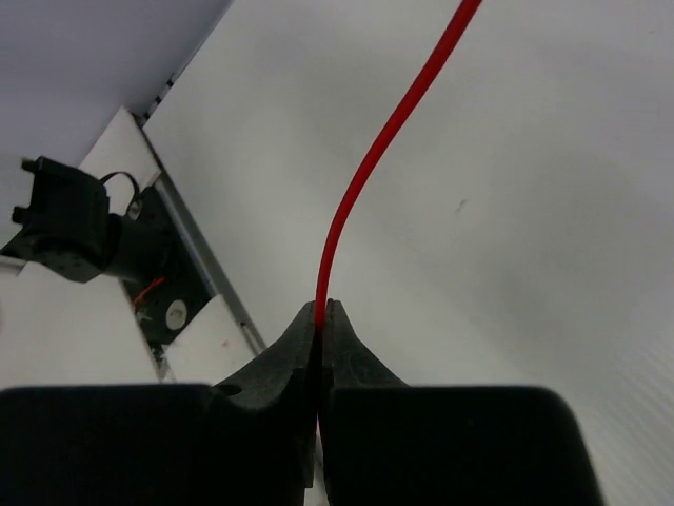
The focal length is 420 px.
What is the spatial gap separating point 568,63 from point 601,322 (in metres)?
0.167

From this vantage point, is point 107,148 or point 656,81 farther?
point 107,148

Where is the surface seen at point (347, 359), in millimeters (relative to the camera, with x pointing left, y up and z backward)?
(-2, -23, -90)

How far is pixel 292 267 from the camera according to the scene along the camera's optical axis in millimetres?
351

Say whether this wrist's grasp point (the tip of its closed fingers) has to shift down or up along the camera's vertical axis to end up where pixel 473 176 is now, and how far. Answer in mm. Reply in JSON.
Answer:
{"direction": "up", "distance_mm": 73}

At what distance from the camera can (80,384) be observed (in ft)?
1.572

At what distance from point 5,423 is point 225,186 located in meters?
0.416

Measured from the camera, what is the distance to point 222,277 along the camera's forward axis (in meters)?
0.401

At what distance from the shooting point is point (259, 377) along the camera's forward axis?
0.081 m

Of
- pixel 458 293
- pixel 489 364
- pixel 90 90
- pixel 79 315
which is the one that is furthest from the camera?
pixel 90 90

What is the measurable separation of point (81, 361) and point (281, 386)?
52.2 centimetres

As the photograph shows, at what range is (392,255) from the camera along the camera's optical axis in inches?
11.87

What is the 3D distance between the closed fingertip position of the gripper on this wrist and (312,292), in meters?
0.183

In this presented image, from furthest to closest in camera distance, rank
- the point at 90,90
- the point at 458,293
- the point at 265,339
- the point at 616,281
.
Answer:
the point at 90,90 > the point at 265,339 > the point at 458,293 > the point at 616,281

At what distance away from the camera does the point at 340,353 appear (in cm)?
9.4

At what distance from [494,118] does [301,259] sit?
18.0cm

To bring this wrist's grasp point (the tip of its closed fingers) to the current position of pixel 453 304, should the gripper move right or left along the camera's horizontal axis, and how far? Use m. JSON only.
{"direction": "right", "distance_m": 0.079}

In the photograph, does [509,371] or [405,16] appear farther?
[405,16]

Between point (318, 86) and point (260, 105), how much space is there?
2.94 inches

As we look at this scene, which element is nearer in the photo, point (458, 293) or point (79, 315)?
point (458, 293)

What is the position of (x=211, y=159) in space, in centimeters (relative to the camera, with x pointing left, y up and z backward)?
(14.0, 10.5, -45.4)

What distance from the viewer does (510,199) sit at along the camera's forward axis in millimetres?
265

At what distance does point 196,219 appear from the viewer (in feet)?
1.442

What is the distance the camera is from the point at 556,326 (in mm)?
232

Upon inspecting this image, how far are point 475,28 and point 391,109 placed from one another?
0.085 m

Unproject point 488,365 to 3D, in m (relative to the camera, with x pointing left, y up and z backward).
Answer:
(-0.089, -0.065, -0.246)

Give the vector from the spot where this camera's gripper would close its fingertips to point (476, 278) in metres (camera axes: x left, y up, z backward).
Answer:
(-0.092, 0.005, -0.115)
